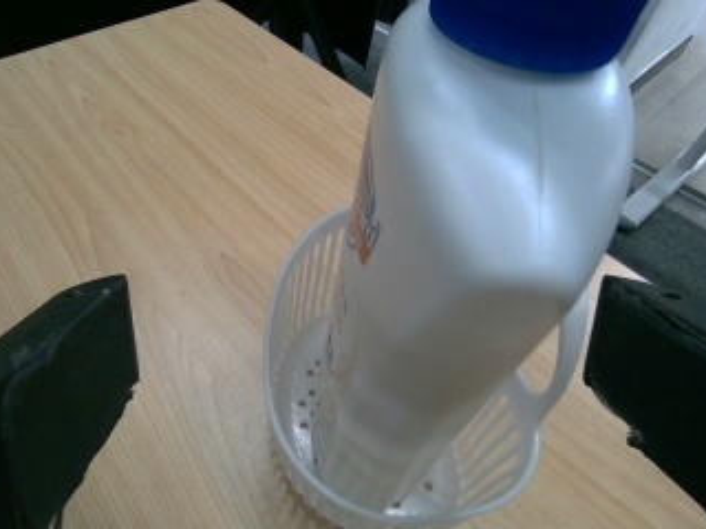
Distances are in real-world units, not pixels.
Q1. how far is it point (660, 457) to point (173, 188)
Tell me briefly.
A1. approx 33.3 centimeters

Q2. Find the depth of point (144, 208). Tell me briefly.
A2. I'd estimate 33.0 centimeters.

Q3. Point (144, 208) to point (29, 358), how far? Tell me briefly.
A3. It comes to 29.6 centimeters.

